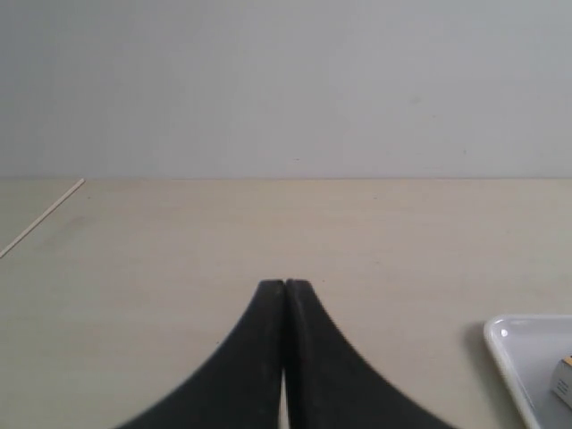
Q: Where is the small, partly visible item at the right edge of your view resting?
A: It is in the pale grey tray.
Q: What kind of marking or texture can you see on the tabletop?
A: It has a faint, fine wood-like grain.
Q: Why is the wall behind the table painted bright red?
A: The wall isn't bright red; it is a plain pale grey.
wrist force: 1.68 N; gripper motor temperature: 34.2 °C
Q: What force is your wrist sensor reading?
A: 1.68 N
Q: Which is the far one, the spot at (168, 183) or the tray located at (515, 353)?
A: The spot at (168, 183)
